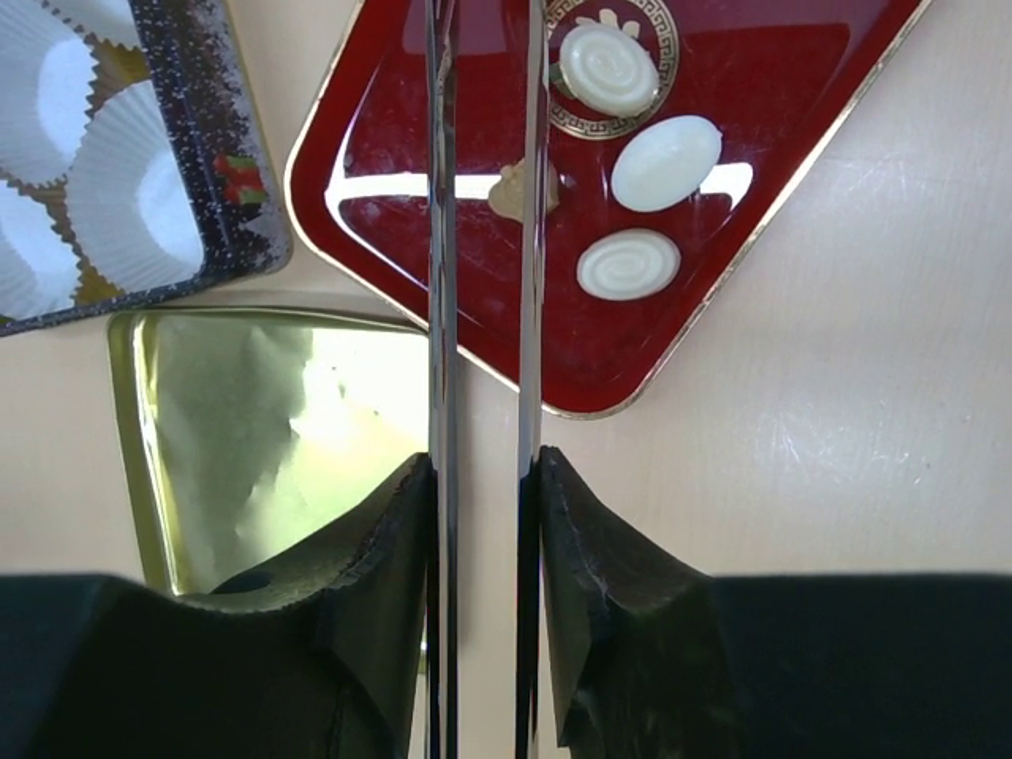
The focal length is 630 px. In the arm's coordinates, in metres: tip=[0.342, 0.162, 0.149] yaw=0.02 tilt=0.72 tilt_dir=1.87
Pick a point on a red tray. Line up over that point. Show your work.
Red tray: at (759, 95)
Going straight down, the gripper lands at: (559, 380)
Error right in the picture ≈ 0.070 m
Error up in the picture ≈ 0.105 m
Picture right, in the arm's axes = (cos(yaw), sin(yaw)) = (cos(0.02), sin(0.02)) = (1.000, 0.020)
Picture up, in the arm's axes = (-sin(yaw), cos(yaw)) = (-0.020, 1.000)
Move = error right * picture right + error up * picture up = 0.070 * (1.000, 0.020) + 0.105 * (-0.020, 1.000) = (0.068, 0.106) m
Goal = tip + move = (0.342, 0.162) + (0.068, 0.106) = (0.410, 0.268) m
Length of the move = sqrt(0.068^2 + 0.106^2) = 0.126 m
Already lined up (within 0.02 m)? 0.126 >= 0.02, so no
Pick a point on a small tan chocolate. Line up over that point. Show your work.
Small tan chocolate: at (509, 190)
Going straight down, the gripper lands at: (559, 380)
Error right in the picture ≈ -0.018 m
Error up in the picture ≈ 0.074 m
Picture right, in the arm's axes = (cos(yaw), sin(yaw)) = (cos(0.02), sin(0.02)) = (1.000, 0.020)
Picture up, in the arm's axes = (-sin(yaw), cos(yaw)) = (-0.020, 1.000)
Move = error right * picture right + error up * picture up = -0.018 * (1.000, 0.020) + 0.074 * (-0.020, 1.000) = (-0.019, 0.074) m
Goal = tip + move = (0.342, 0.162) + (-0.019, 0.074) = (0.323, 0.236) m
Length of the move = sqrt((-0.019)^2 + 0.074^2) = 0.076 m
Already lined up (within 0.02 m)? 0.076 >= 0.02, so no
